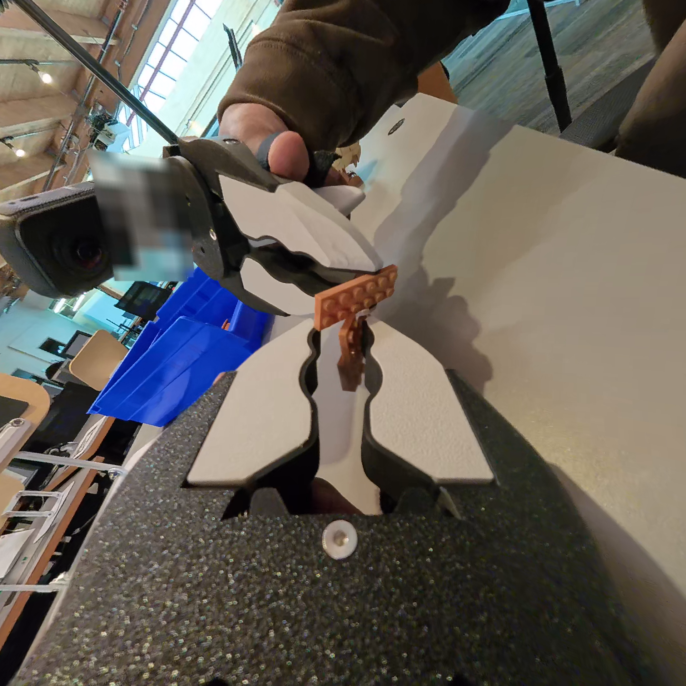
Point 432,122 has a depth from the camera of 0.402 meters.
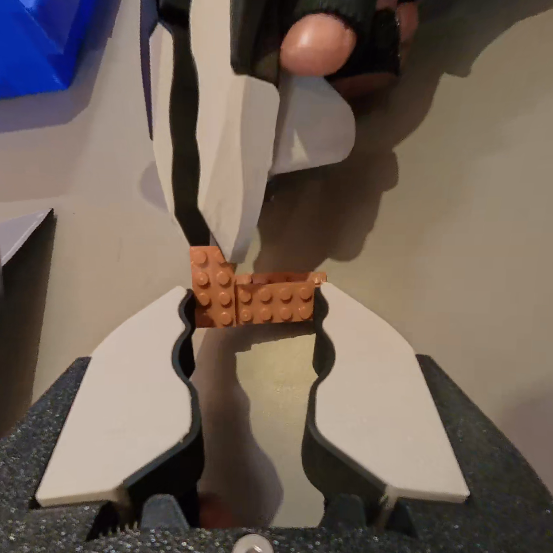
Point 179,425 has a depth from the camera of 0.070 meters.
